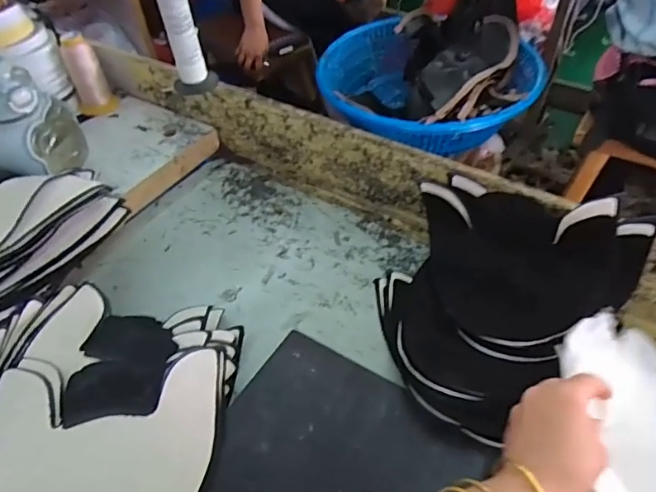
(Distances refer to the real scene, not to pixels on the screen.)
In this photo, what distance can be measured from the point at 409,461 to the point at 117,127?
64.4 cm

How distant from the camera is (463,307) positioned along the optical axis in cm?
52.3

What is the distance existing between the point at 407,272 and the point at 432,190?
0.100 metres

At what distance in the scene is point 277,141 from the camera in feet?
2.288

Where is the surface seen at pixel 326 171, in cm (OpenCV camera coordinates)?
(-0.2, -10.3, 68.8)

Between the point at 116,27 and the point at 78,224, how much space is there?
1.994 metres

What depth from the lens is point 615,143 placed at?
109.9cm

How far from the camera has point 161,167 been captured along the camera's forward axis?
696mm

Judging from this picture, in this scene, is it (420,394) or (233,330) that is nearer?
(420,394)

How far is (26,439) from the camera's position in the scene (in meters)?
0.412

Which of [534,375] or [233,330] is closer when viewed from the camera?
[534,375]

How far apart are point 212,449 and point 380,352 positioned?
7.56 inches

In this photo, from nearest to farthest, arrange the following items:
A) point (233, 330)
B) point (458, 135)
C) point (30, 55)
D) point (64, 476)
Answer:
point (64, 476) < point (233, 330) < point (30, 55) < point (458, 135)

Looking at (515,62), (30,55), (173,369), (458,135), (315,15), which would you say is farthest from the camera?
(315,15)

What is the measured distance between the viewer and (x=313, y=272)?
605mm

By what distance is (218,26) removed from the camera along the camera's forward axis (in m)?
1.871

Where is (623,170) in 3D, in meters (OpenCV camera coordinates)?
(0.971, -0.249, 1.643)

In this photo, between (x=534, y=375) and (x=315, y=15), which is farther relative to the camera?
(x=315, y=15)

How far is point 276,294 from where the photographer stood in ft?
1.915

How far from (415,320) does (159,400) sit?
25.8 centimetres

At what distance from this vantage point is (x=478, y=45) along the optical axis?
49.88 inches

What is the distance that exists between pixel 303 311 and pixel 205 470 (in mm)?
201

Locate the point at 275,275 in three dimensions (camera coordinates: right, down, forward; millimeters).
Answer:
(-64, 36, 607)
